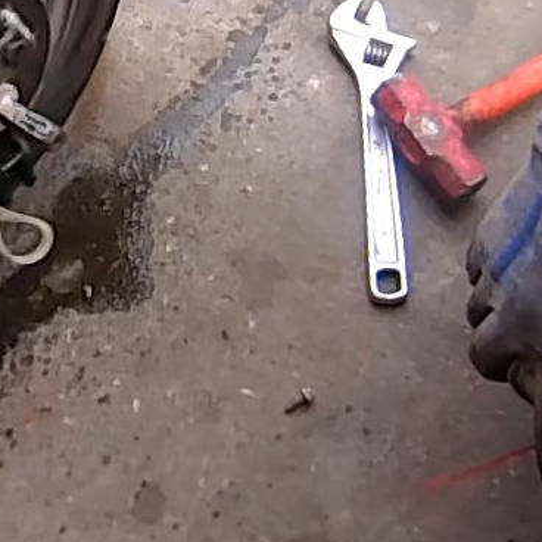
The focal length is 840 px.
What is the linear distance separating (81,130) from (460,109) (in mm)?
316

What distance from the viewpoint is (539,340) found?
374 mm

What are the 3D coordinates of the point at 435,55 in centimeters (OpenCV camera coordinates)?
(14.6, -19.2, 72.1)

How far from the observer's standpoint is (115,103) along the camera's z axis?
715 millimetres

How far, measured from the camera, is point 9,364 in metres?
0.62

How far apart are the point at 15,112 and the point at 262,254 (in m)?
0.26

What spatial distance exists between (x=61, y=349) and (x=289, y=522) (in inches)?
7.90

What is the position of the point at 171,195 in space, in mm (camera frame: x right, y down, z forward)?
(-79, -63, 677)

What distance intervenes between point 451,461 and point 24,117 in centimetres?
36.1

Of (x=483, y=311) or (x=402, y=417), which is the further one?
(x=402, y=417)

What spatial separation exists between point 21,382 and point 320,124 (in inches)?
11.97

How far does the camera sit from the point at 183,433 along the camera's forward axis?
23.83 inches

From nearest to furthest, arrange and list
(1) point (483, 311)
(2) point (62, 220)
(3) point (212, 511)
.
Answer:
(1) point (483, 311) < (3) point (212, 511) < (2) point (62, 220)

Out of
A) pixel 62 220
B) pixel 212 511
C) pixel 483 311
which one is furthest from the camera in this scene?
pixel 62 220

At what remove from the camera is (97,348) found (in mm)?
628

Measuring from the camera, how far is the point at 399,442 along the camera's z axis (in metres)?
0.60

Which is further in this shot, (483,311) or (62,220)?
(62,220)

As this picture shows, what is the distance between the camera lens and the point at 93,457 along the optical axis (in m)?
0.60

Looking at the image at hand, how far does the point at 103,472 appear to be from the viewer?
595mm

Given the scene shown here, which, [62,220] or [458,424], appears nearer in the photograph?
[458,424]

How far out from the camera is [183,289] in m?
0.65

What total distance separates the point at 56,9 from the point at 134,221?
0.18m

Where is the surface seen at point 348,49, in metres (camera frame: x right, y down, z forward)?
(0.068, -0.195, 0.715)
